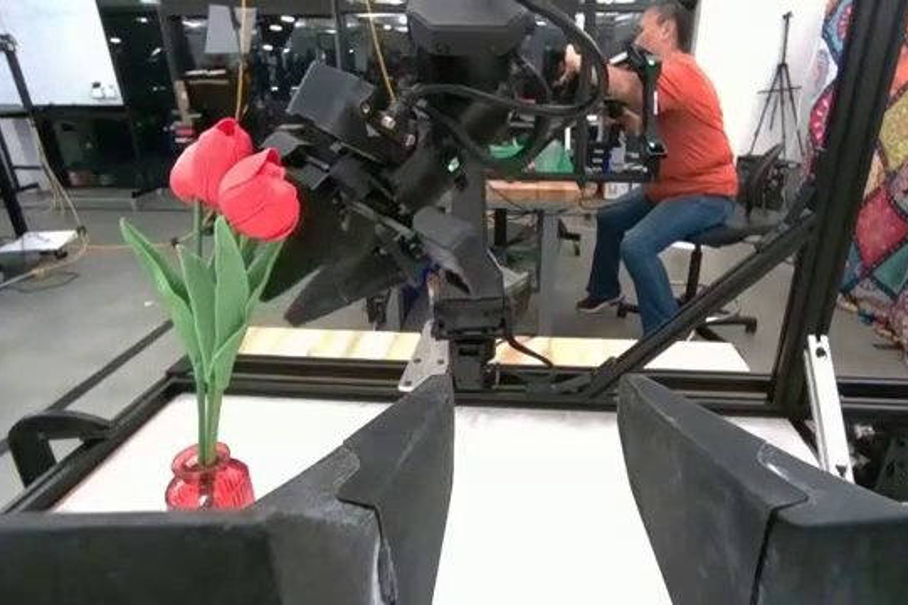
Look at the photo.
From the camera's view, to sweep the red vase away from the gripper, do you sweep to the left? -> Yes
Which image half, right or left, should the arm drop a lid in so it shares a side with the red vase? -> Left
